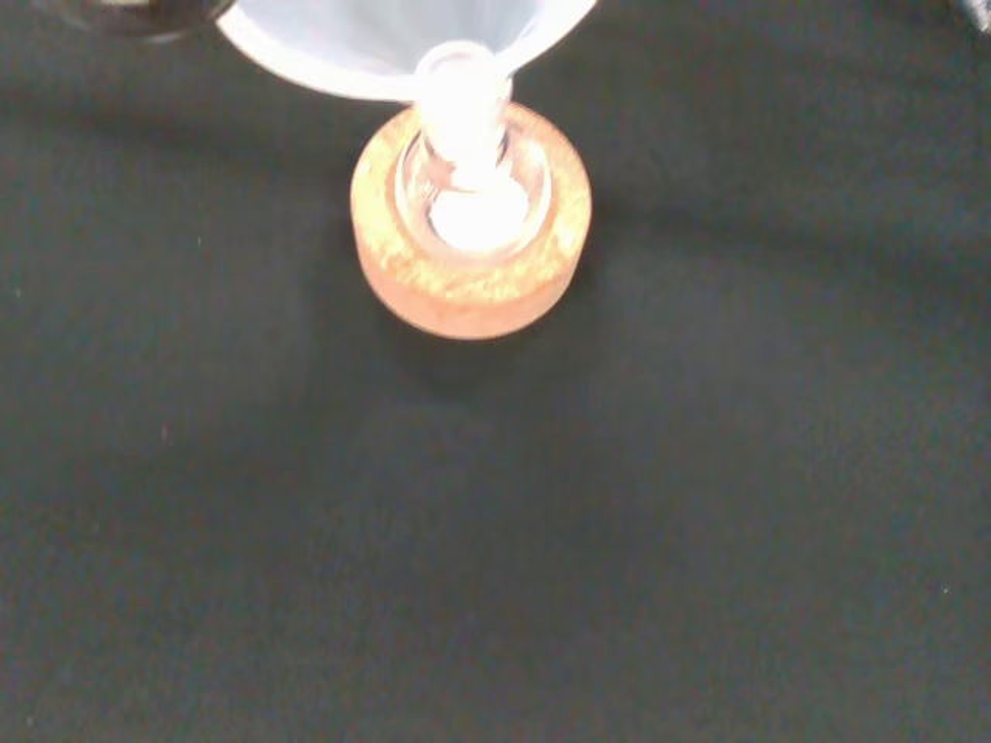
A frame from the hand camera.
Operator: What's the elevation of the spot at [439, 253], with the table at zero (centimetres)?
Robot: 3.0 centimetres.
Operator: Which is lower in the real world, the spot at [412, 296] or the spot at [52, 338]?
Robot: The spot at [52, 338].
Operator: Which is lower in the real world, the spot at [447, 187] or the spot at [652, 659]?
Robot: The spot at [652, 659].
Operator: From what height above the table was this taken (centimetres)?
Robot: 30.1 centimetres.
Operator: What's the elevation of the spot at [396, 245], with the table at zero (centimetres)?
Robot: 2.9 centimetres.
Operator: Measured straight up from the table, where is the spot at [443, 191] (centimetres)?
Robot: 3.8 centimetres.
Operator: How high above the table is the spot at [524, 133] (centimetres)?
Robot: 3.5 centimetres.
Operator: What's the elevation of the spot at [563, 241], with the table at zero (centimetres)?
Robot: 2.8 centimetres.
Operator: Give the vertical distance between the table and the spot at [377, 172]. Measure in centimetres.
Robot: 2.8 centimetres.
